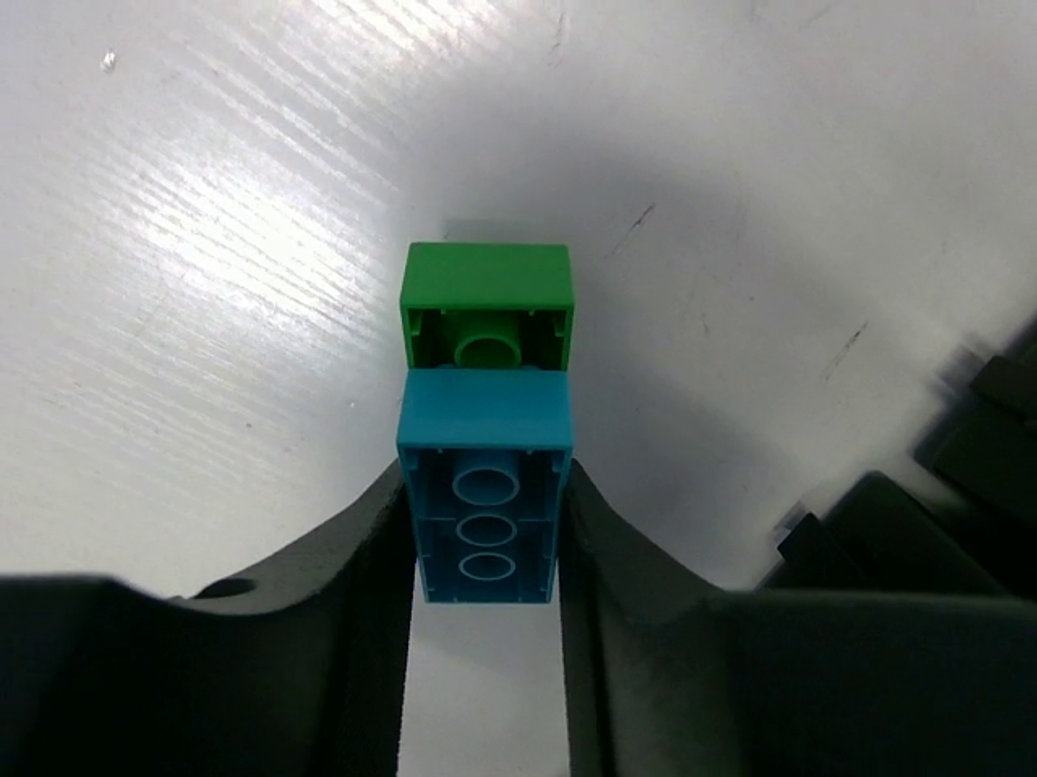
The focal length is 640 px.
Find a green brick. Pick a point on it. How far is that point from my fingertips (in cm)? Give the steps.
Where the fingertips would meet: at (491, 468), depth: about 14.9 cm
Green brick: at (480, 306), depth: about 11.0 cm
Forward = object depth - fingertip depth = 11.0 - 14.9 = -3.9 cm
Right of the fingertips: about 0.0 cm
Down from the fingertips: about -3.3 cm
Total distance = sqrt(forward^2 + right^2 + down^2) = sqrt((-3.9)^2 + 0.0^2 + (-3.3)^2) = 5.1 cm
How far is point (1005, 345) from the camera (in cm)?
16.0
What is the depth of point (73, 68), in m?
0.122
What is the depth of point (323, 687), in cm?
6.7
